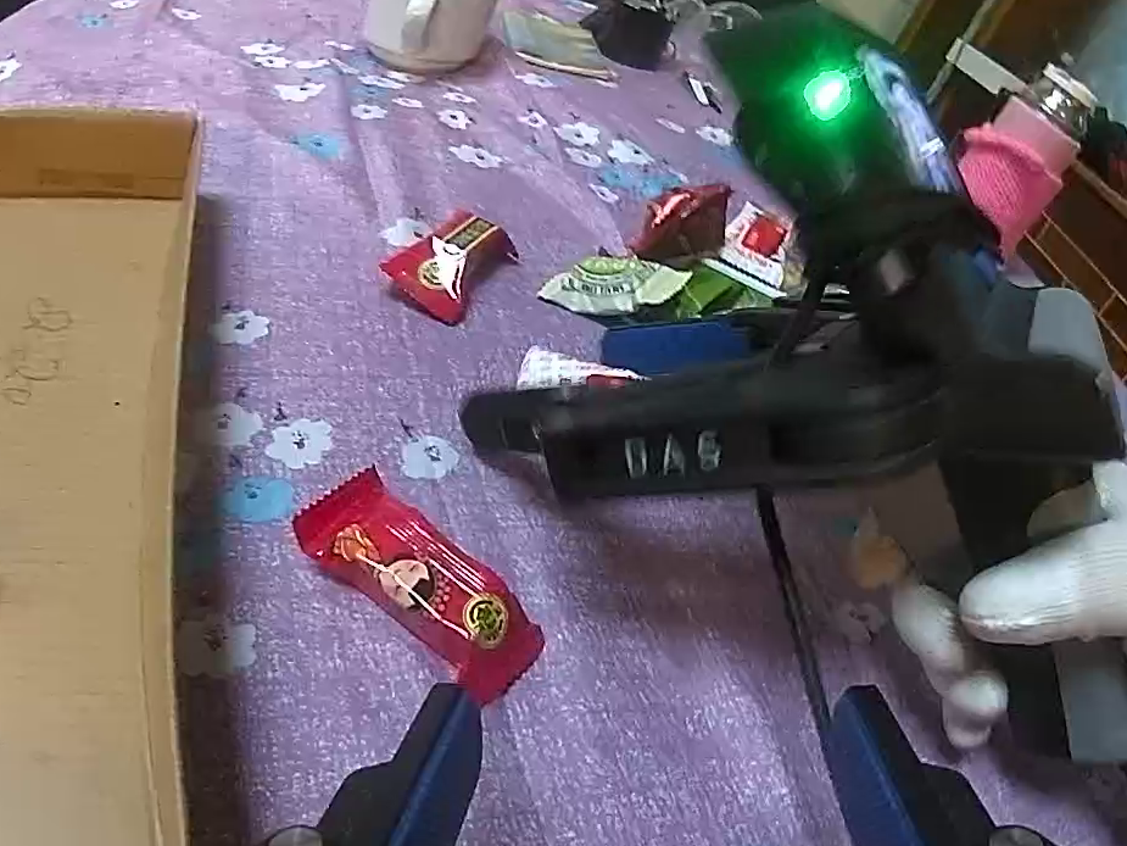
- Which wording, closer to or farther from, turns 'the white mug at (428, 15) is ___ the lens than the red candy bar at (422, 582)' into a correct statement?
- farther from
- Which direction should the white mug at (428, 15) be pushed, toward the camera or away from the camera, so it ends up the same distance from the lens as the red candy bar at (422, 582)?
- toward the camera
